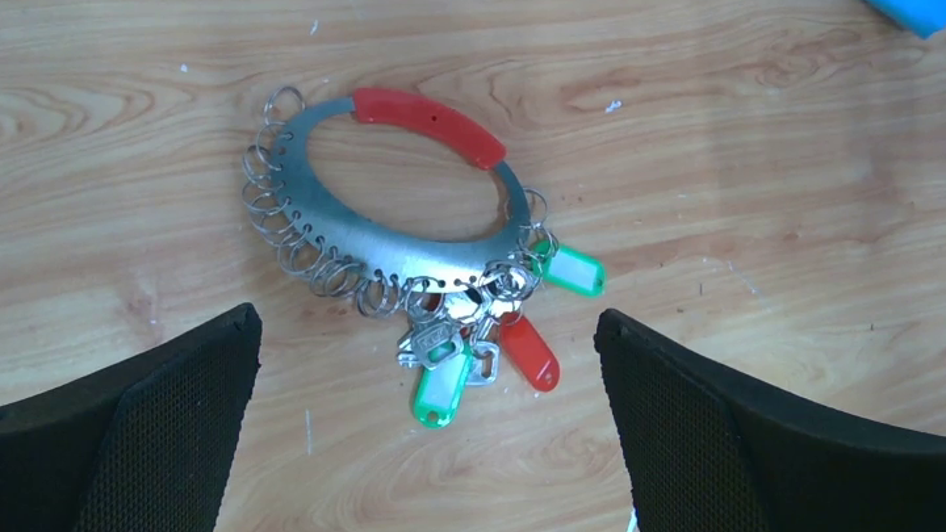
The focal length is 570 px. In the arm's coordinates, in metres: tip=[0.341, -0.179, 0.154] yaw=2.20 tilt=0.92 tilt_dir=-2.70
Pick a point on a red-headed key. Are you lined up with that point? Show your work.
Red-headed key: pixel (523, 346)
Going straight down, the gripper lands at: (365, 288)
Offset right in the image ≈ 0.084 m
Offset up in the image ≈ -0.030 m
Image right, in the arm's axes = (cos(yaw), sin(yaw)) = (cos(2.20), sin(2.20)) = (-0.589, 0.808)
Image up, in the arm's axes = (-sin(yaw), cos(yaw)) = (-0.808, -0.589)
Move = offset right × image right + offset up × image up = 0.084 × (-0.589, 0.808) + (-0.030) × (-0.808, -0.589) = (-0.025, 0.086) m
New position = tip + move = (0.341, -0.179) + (-0.025, 0.086) = (0.316, -0.093) m
Distance to move = √((-0.025)² + 0.086²) = 0.090 m
Lined up (within 0.02 m)? 0.090 ≥ 0.02, so no
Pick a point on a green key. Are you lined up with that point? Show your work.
Green key: pixel (443, 381)
Going straight down, the gripper lands at: (365, 288)
Offset right in the image ≈ 0.041 m
Offset up in the image ≈ -0.047 m
Image right, in the arm's axes = (cos(yaw), sin(yaw)) = (cos(2.20), sin(2.20)) = (-0.589, 0.808)
Image up, in the arm's axes = (-sin(yaw), cos(yaw)) = (-0.808, -0.589)
Move = offset right × image right + offset up × image up = 0.041 × (-0.589, 0.808) + (-0.047) × (-0.808, -0.589) = (0.014, 0.061) m
New position = tip + move = (0.341, -0.179) + (0.014, 0.061) = (0.355, -0.118) m
Distance to move = √(0.014² + 0.061²) = 0.063 m
Lined up (within 0.02 m)? 0.063 ≥ 0.02, so no
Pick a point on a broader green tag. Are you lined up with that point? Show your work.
Broader green tag: pixel (574, 272)
Going straight down, the gripper lands at: (365, 288)
Offset right in the image ≈ 0.113 m
Offset up in the image ≈ 0.009 m
Image right, in the arm's axes = (cos(yaw), sin(yaw)) = (cos(2.20), sin(2.20)) = (-0.589, 0.808)
Image up, in the arm's axes = (-sin(yaw), cos(yaw)) = (-0.808, -0.589)
Move = offset right × image right + offset up × image up = 0.113 × (-0.589, 0.808) + 0.009 × (-0.808, -0.589) = (-0.074, 0.086) m
New position = tip + move = (0.341, -0.179) + (-0.074, 0.086) = (0.267, -0.093) m
Distance to move = √((-0.074)² + 0.086²) = 0.113 m
Lined up (within 0.02 m)? 0.113 ≥ 0.02, so no
